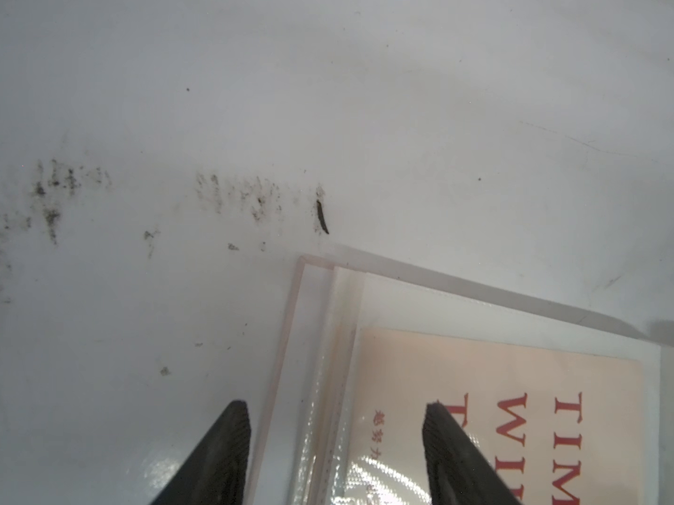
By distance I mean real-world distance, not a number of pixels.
**Question:** For the log: distance between the spot at (355, 216) and the spot at (36, 420)?
**Answer:** I get 0.132 metres.

**Question:** I'd like the distance from the camera to the spot at (608, 60).
**Answer:** 0.185 metres, roughly.

**Question:** Taking 0.32 metres as the threshold, is the spot at (355, 216) beyond it from the camera? Reply YES or NO.
**Answer:** NO

**Question:** So how far is the spot at (608, 60) from the spot at (178, 14)?
**Answer:** Best guess: 0.239 metres.

**Question:** Where along the depth axis is the spot at (317, 390), counting from the camera?
**Answer:** It's 0.126 metres away.

**Question:** Distance of the spot at (70, 210) from the lens?
**Answer:** Estimated at 0.119 metres.

**Question:** How far is the spot at (36, 420) from where the picture was taken?
**Answer:** It's about 0.111 metres away.

